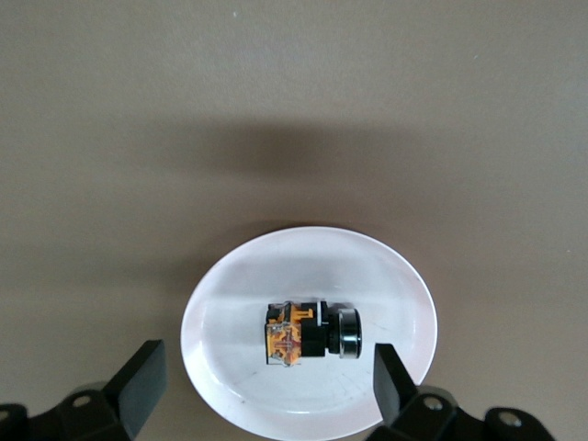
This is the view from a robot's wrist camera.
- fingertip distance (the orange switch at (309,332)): 7.7 centimetres
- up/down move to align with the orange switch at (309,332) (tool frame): down by 2.2 centimetres
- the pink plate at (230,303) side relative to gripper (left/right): left
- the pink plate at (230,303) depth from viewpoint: 25.9 centimetres
